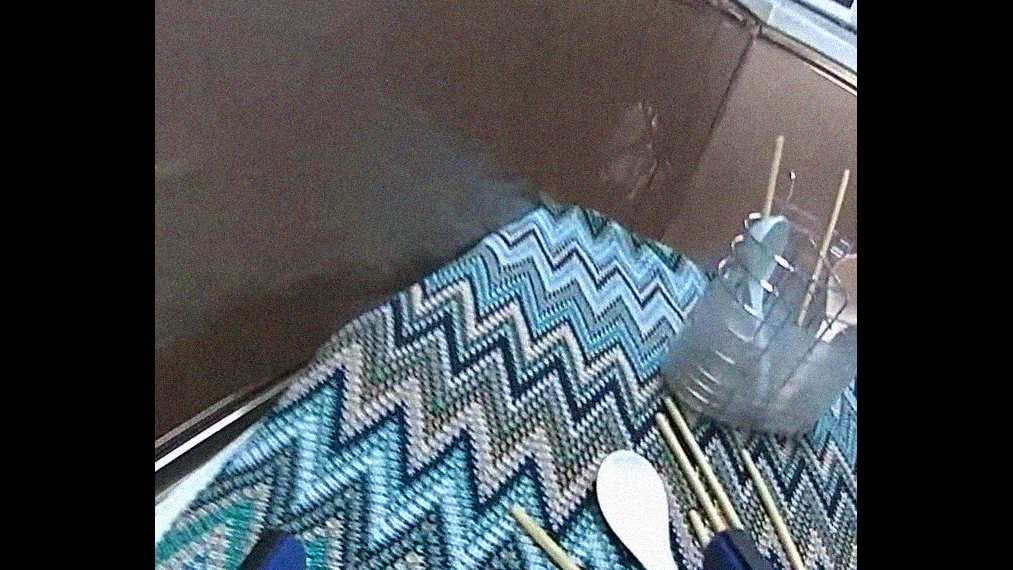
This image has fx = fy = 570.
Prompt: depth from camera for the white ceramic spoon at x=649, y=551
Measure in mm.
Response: 262 millimetres

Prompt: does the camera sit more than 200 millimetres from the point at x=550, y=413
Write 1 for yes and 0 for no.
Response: 1

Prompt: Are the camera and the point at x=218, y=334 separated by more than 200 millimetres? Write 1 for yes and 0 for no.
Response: 1

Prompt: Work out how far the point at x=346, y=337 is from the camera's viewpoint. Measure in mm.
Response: 328 millimetres

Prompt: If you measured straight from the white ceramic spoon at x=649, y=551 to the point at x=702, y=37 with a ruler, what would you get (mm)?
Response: 699 millimetres

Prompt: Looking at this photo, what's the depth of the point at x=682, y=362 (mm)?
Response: 379 millimetres

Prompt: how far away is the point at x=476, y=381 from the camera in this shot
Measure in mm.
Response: 341 millimetres

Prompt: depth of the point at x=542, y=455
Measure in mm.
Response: 308 millimetres

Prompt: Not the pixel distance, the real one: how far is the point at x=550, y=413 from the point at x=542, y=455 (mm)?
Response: 35 millimetres

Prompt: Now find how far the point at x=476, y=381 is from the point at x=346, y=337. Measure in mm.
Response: 83 millimetres

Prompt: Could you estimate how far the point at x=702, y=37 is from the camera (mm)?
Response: 718 millimetres

